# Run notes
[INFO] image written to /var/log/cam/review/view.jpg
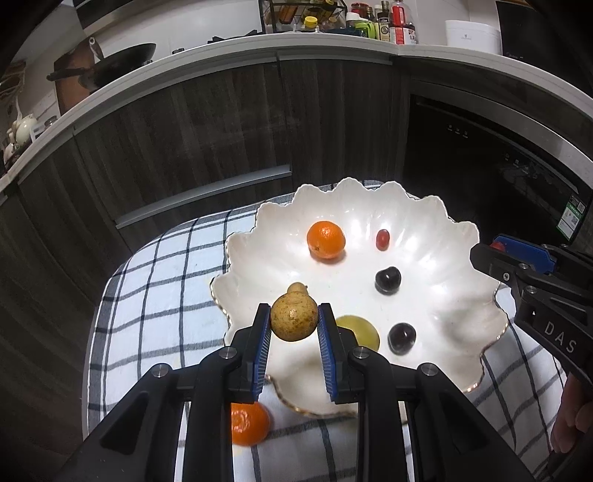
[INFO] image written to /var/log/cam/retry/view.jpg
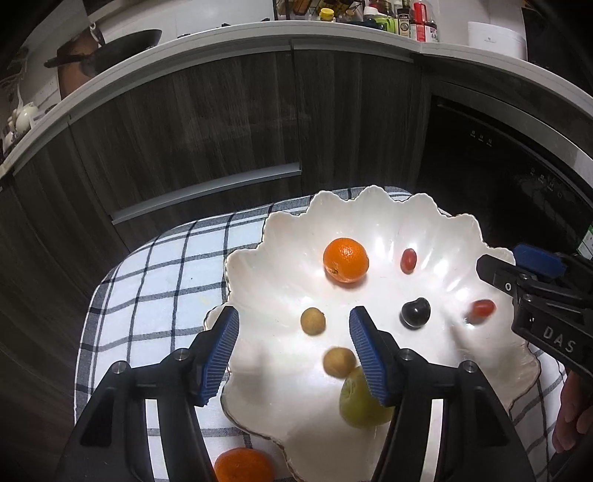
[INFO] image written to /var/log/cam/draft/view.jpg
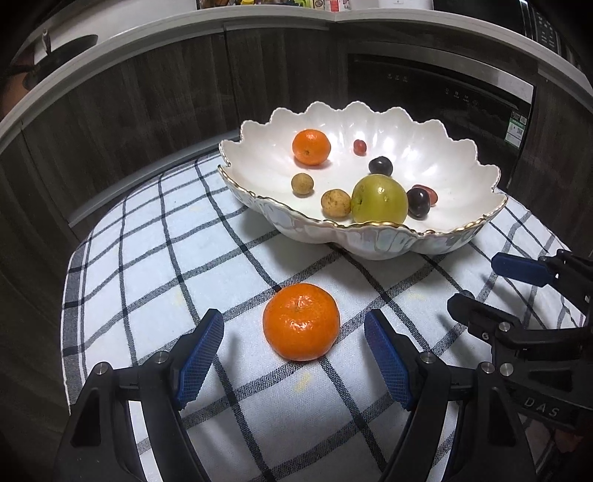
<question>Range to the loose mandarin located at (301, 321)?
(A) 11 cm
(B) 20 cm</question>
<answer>(A) 11 cm</answer>
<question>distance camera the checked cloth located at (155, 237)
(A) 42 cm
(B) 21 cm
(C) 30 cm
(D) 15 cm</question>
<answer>(B) 21 cm</answer>
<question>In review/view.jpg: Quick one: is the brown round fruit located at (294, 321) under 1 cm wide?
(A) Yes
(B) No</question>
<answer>(B) No</answer>
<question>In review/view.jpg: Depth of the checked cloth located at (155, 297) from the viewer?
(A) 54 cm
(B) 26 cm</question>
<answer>(B) 26 cm</answer>
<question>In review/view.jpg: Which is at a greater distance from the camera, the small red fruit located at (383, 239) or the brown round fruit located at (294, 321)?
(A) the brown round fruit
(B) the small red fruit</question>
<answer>(B) the small red fruit</answer>
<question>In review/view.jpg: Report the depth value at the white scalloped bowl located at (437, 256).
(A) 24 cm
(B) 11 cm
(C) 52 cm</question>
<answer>(A) 24 cm</answer>
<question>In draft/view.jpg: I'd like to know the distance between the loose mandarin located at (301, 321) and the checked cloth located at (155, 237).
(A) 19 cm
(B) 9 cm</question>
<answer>(A) 19 cm</answer>
